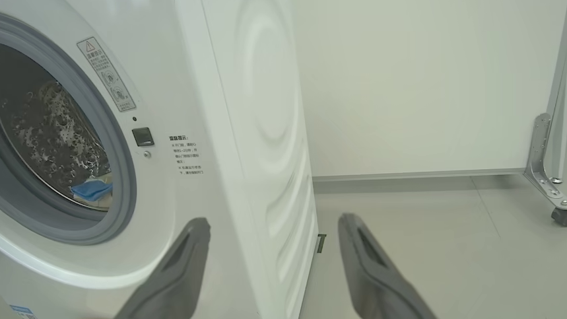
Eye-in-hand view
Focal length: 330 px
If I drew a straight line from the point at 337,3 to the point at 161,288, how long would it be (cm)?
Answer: They're about 90.8cm apart.
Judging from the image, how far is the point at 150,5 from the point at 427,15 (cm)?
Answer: I'd say 75.1cm.
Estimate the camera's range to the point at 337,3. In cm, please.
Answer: About 86.1cm.
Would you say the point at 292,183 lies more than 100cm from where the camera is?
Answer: no
